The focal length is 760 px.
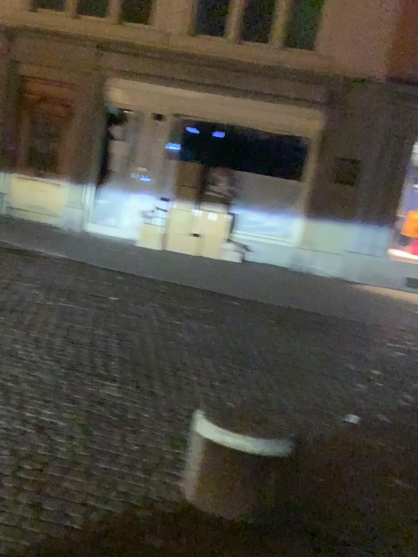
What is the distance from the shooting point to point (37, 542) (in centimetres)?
267

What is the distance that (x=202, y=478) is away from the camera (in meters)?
3.23

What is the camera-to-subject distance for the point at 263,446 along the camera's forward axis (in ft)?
10.3

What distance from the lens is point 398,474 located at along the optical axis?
13.8ft

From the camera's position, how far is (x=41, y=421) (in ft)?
13.0

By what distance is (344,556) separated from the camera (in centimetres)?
301

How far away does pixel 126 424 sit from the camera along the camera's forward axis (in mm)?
4165

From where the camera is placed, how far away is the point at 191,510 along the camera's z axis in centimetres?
320

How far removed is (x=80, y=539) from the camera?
9.06 feet
